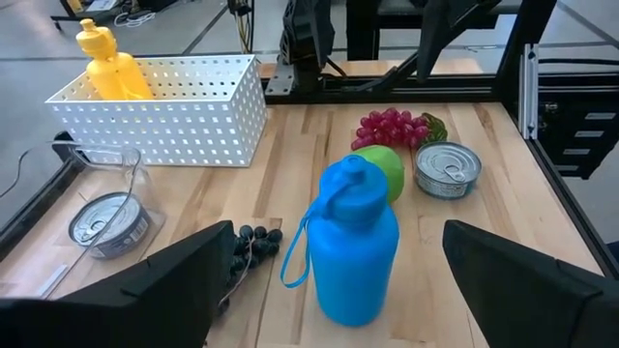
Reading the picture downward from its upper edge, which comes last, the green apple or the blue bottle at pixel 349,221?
The blue bottle
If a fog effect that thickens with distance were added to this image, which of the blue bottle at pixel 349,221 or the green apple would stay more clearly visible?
The blue bottle
